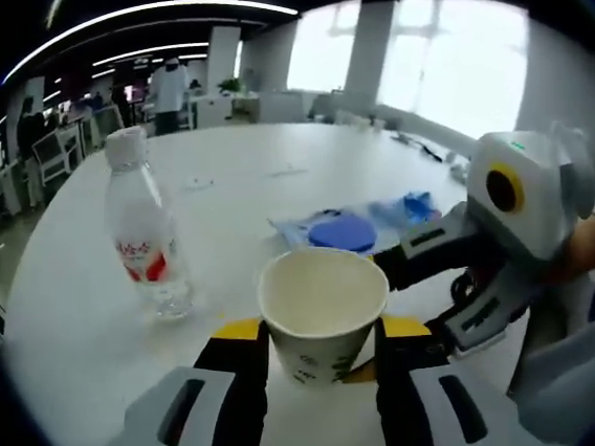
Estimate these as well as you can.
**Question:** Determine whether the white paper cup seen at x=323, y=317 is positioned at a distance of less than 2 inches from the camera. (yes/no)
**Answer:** no

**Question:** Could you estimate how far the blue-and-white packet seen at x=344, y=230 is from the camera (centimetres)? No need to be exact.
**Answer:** 33

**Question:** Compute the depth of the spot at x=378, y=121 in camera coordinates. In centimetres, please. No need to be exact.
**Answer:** 129

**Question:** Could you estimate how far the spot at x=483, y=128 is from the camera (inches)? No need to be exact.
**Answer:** 58

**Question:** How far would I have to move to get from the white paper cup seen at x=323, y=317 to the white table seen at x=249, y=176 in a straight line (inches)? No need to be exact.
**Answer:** 16

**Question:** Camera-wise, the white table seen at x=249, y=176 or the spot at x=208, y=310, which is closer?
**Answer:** spot at x=208, y=310

